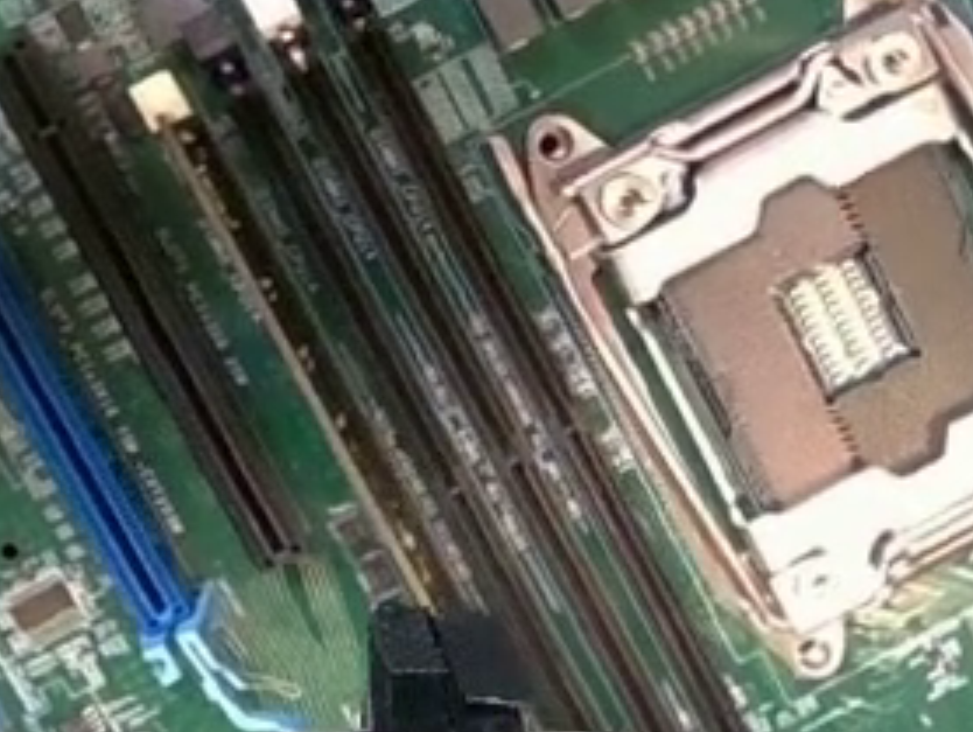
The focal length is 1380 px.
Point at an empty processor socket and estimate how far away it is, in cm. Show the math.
Location: (841, 337)
Endpoints: (732, 95), (968, 552)
Apparent span = sqrt((968 - 732)**2 + (552 - 95)**2) = 514 px
True span ~ 8.3 cm
Distance = focal length * true span / apparent span = 1380 * 8.3 / 514 = 22.3 cm
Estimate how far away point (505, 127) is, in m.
0.217
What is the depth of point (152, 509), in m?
0.221
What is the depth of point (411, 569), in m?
0.222
